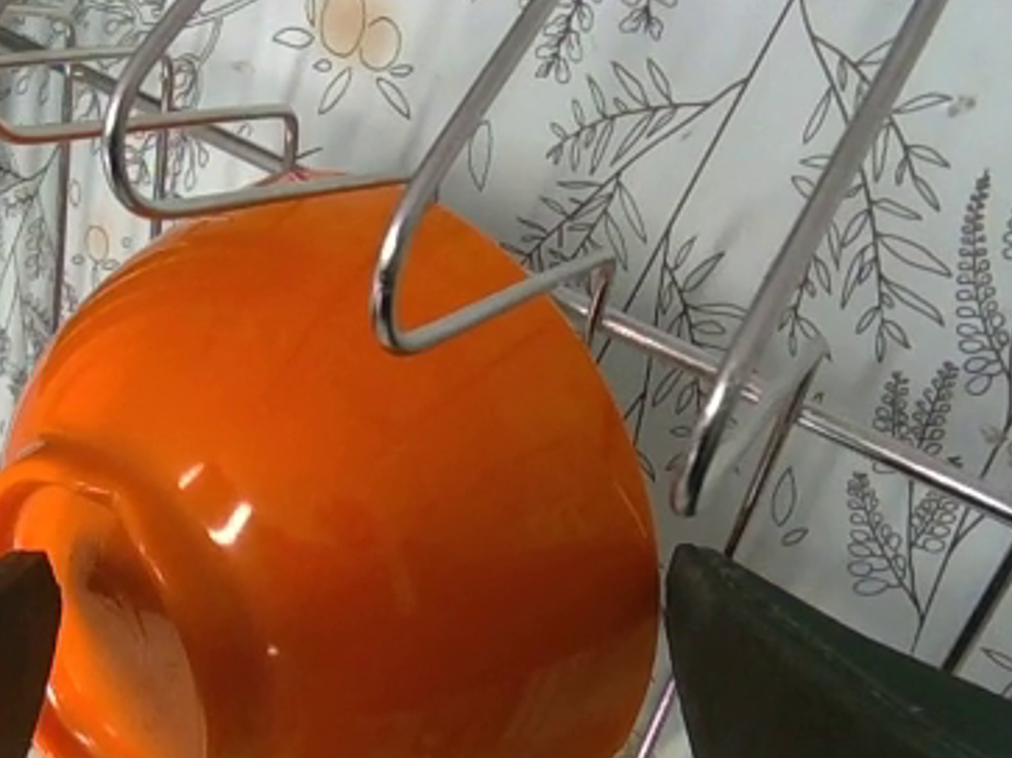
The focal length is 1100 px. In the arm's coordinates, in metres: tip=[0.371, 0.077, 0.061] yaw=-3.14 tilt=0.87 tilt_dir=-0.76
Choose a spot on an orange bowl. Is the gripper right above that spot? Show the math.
Orange bowl: pixel (341, 525)
Where the gripper would land: (358, 579)
Error right in the image ≈ 0.011 m
Error up in the image ≈ 0.015 m
Image right, in the arm's axes = (cos(yaw), sin(yaw)) = (cos(-3.14), sin(-3.14)) = (-1.000, -0.002)
Image up, in the arm's axes = (-sin(yaw), cos(yaw)) = (0.002, -1.000)
Move = error right · image right + error up · image up = 0.011 · (-1.000, -0.002) + 0.015 · (0.002, -1.000) = (-0.011, -0.015) m
New position = tip + move = (0.371, 0.077) + (-0.011, -0.015) = (0.360, 0.062) m
Length of the move = √((-0.011)² + (-0.015)²) = 0.019 m
Lined up (within 0.02 m)? 0.019 < 0.02, so yes
